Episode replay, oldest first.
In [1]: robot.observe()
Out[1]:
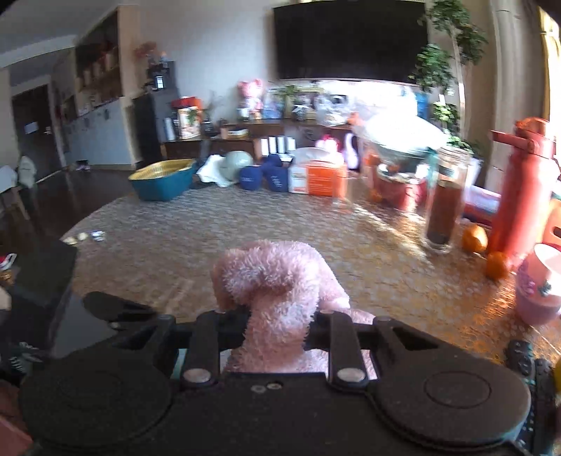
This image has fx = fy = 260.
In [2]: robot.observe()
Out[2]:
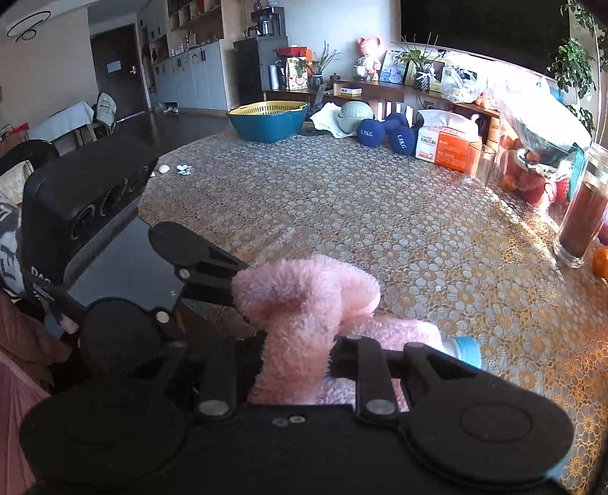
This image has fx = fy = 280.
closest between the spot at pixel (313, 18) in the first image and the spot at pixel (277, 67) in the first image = The spot at pixel (313, 18) in the first image
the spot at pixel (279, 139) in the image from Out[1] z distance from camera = 2005 mm
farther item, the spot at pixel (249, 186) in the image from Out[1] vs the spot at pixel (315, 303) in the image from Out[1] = The spot at pixel (249, 186) in the image from Out[1]
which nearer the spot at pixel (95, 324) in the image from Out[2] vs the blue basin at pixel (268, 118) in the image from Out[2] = The spot at pixel (95, 324) in the image from Out[2]
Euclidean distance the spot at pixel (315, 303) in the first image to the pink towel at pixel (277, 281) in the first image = 17 mm
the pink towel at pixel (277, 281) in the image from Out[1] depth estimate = 101 mm
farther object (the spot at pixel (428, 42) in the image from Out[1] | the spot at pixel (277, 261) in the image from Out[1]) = The spot at pixel (428, 42) in the image from Out[1]
